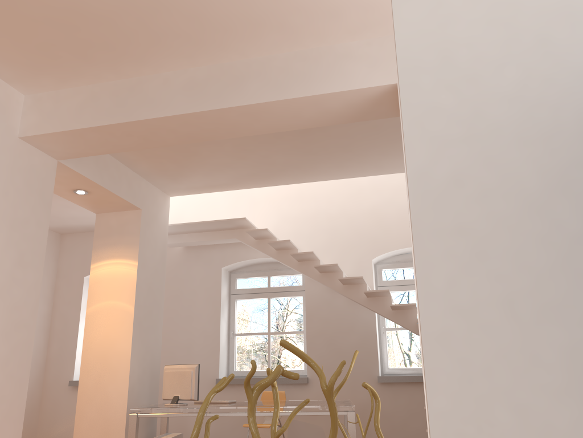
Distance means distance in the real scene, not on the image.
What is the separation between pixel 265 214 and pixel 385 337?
256cm

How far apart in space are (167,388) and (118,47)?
3.63 meters

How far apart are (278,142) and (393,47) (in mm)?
1968

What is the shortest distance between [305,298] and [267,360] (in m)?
2.55

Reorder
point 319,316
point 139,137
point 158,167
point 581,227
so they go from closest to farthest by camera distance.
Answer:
point 581,227
point 139,137
point 158,167
point 319,316

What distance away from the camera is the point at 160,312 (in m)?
6.40

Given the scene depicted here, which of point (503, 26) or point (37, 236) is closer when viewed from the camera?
point (503, 26)

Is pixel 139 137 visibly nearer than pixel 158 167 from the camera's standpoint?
Yes

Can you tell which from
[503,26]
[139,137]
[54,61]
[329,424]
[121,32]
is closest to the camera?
[503,26]

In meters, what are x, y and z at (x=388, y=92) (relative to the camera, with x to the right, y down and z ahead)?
(0.71, -0.92, 3.67)

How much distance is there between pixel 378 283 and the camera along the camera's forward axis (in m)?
7.45

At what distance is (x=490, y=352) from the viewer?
697 millimetres

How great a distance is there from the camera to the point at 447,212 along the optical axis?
77 cm

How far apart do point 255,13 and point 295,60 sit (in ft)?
1.68

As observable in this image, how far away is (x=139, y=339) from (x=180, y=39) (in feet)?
11.8

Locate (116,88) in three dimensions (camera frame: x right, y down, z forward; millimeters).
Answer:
(-1442, -1076, 4158)

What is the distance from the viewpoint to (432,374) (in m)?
0.71

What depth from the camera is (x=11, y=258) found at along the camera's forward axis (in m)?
4.09

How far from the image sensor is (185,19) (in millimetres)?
3481

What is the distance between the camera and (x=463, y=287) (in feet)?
2.40

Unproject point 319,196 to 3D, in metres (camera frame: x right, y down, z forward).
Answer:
(0.43, -0.34, 7.71)

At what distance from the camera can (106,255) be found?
240 inches

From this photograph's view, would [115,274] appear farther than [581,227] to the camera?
Yes
